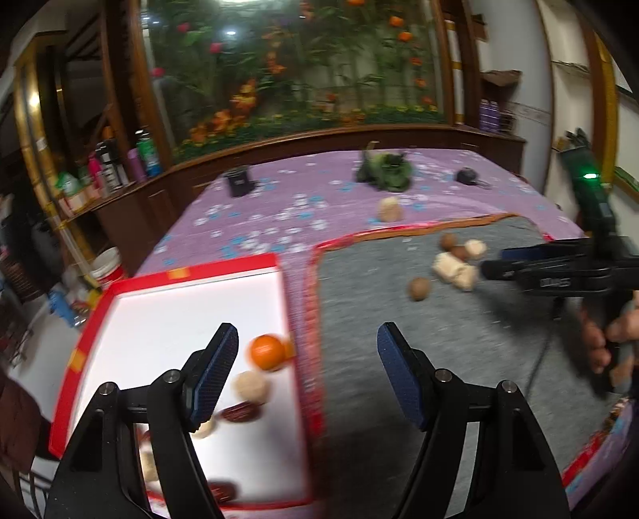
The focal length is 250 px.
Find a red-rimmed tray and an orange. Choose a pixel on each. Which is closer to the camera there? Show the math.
Red-rimmed tray: at (182, 274), depth: about 29.3 cm
Orange: at (266, 352), depth: about 18.2 cm
Comparison: 18.2 < 29.3
Answer: orange
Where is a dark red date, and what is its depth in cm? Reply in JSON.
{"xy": [241, 412], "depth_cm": 15.5}
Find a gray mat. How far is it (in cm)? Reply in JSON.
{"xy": [380, 288], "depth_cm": 25.3}
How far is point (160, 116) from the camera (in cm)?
110.7
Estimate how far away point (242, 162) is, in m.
1.295
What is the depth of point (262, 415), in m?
0.163
